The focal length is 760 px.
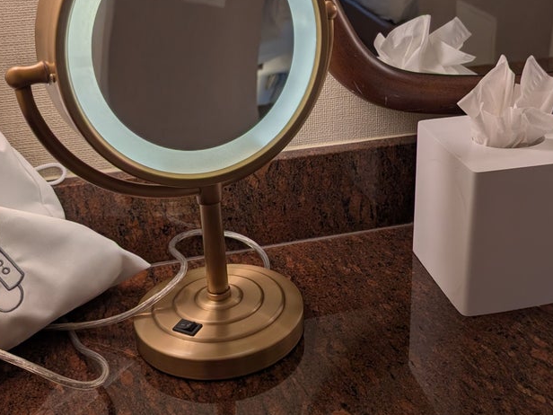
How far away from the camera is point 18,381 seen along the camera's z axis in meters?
0.68

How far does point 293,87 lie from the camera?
2.11 ft

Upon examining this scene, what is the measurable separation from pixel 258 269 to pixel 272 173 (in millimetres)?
124

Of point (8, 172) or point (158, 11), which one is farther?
point (8, 172)

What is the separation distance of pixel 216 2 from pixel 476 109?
11.4 inches

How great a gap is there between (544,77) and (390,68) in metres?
0.16

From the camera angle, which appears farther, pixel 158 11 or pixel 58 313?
pixel 58 313

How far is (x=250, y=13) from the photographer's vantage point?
613 mm

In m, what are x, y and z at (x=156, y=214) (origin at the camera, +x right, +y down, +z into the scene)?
(-0.13, 0.01, 0.84)

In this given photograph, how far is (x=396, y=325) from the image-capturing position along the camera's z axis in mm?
741

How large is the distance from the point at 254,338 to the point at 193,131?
194mm

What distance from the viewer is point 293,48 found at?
64 cm

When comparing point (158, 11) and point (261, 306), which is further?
point (261, 306)

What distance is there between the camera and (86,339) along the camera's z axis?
2.42 feet

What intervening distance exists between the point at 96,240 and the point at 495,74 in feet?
1.38

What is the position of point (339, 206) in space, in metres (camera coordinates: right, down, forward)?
(0.07, 0.00, 0.88)

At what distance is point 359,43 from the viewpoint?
2.58ft

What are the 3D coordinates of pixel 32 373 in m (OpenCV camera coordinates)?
(-0.21, 0.14, 0.69)

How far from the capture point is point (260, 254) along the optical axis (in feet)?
2.73

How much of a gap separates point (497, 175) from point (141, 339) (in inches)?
14.0

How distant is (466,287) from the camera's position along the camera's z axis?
2.40 feet
